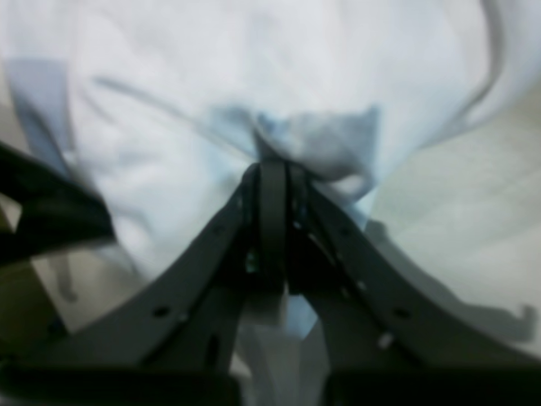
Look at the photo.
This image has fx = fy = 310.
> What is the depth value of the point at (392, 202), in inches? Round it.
roughly 5 inches
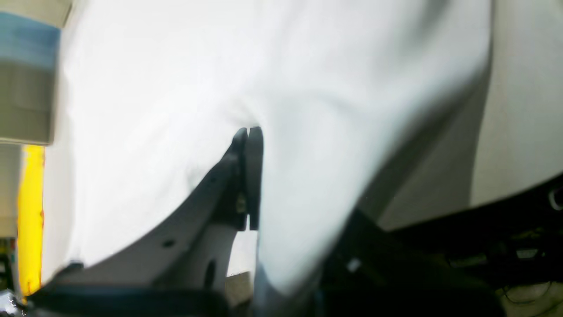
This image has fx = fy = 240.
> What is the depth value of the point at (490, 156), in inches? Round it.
roughly 4 inches
